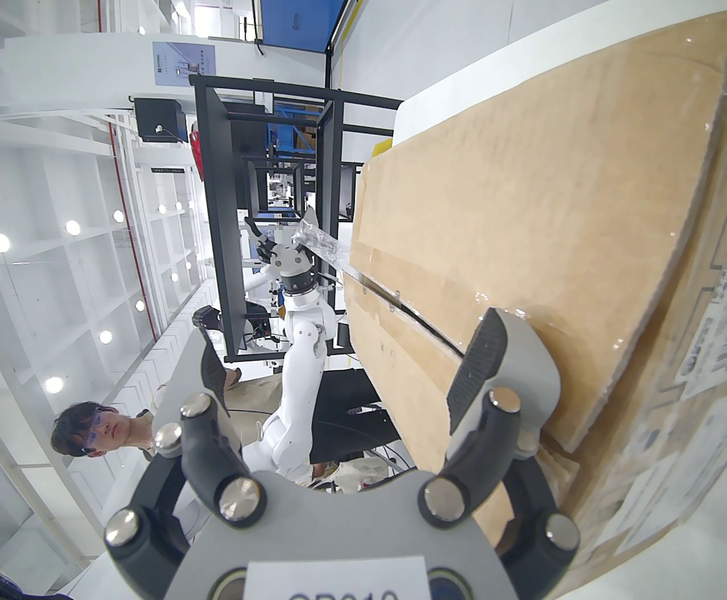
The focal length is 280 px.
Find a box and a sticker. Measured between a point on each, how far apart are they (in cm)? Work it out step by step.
Box: at (592, 228), depth ≈ 8.0 cm
Sticker: at (377, 578), depth ≈ 4.7 cm
Gap across the image ≈ 9.8 cm
Depth gap = 8.0 − 4.7 = 3.3 cm
Distance = √(gap across the image² + depth gap²) = √(9.8² + 3.3²) = 10.3 cm
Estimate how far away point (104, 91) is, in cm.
266.6
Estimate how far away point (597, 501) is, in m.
0.087
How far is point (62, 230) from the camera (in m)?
3.043
